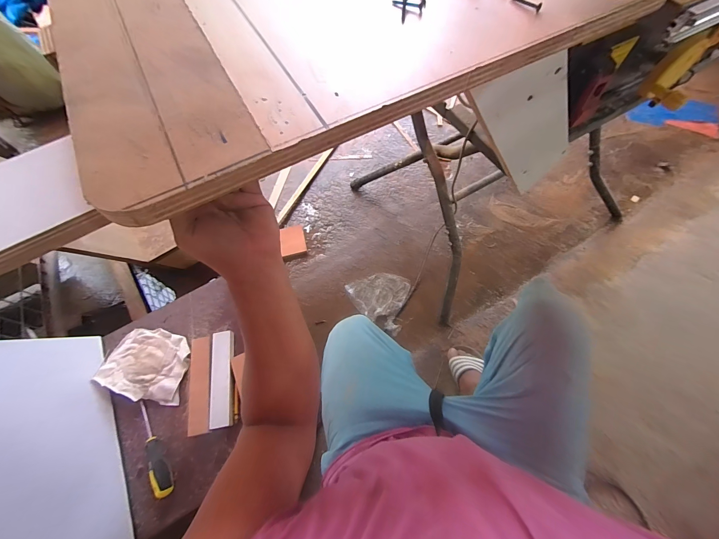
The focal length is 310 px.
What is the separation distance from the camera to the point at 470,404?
512mm

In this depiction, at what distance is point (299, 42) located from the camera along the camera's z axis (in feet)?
0.953

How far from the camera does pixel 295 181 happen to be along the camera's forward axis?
1365 mm

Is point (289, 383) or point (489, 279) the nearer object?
point (289, 383)

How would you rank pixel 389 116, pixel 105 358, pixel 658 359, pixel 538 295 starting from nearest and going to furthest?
pixel 389 116 → pixel 538 295 → pixel 105 358 → pixel 658 359

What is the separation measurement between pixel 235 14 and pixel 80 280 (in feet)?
4.290

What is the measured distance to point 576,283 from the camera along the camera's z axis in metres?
1.061

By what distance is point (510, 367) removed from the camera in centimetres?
49.7

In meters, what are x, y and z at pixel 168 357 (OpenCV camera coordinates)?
(-0.437, 0.202, 0.703)

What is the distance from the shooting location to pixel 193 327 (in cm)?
74.1

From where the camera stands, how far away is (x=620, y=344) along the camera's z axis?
3.065 feet

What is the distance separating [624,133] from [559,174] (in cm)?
35.9

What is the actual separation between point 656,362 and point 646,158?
4.254 ft

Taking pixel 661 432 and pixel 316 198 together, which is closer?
pixel 661 432

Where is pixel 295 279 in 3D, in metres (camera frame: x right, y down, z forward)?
(-0.242, 0.040, 1.166)

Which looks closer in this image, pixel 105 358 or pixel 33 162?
pixel 33 162

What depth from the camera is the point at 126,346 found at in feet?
2.351

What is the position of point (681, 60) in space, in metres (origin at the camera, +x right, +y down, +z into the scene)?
(0.550, -0.356, 0.525)

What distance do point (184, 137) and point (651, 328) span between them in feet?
4.184

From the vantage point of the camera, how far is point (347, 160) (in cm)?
139.2

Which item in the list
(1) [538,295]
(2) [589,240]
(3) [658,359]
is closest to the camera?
(1) [538,295]

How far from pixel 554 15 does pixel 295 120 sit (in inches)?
10.60

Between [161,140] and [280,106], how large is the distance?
0.321 ft
